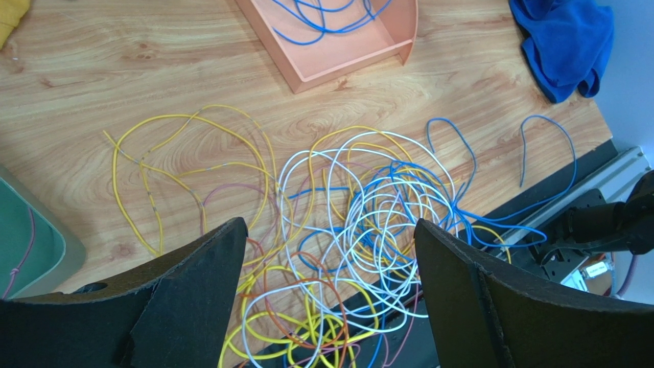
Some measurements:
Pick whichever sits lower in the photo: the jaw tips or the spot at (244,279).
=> the spot at (244,279)
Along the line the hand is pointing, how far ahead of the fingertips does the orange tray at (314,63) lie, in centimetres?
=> 25.1
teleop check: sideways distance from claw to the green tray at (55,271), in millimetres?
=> left: 157
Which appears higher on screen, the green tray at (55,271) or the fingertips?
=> the fingertips
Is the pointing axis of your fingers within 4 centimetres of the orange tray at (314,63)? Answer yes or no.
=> no
